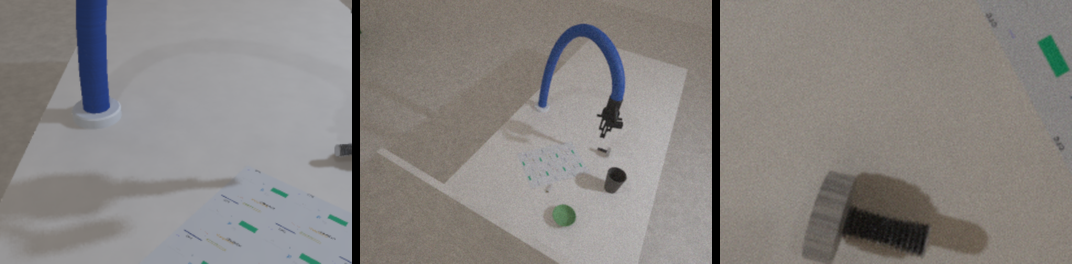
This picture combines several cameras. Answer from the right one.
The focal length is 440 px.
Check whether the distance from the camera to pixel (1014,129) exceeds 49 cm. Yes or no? No.
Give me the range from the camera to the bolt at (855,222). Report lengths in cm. Around 25.0 cm.
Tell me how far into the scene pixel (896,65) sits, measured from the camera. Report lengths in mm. Around 264 mm.
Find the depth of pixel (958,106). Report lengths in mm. Around 265 mm.
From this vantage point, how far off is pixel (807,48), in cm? Around 26.5 cm.
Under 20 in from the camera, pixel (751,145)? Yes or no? Yes.
